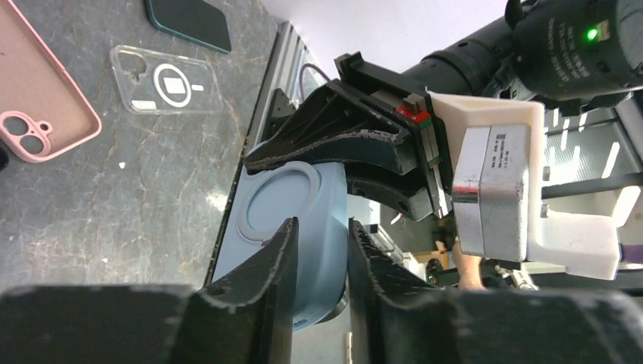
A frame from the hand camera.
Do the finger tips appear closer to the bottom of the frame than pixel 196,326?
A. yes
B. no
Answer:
B
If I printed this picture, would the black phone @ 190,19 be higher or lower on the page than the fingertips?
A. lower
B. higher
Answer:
B
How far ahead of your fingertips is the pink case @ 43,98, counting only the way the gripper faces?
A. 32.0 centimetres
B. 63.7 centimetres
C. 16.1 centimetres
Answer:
C
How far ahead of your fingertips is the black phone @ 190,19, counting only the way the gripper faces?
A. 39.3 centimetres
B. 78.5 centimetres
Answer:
A
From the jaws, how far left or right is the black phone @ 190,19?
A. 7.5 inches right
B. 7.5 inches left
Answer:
B
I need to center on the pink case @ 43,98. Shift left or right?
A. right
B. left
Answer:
B
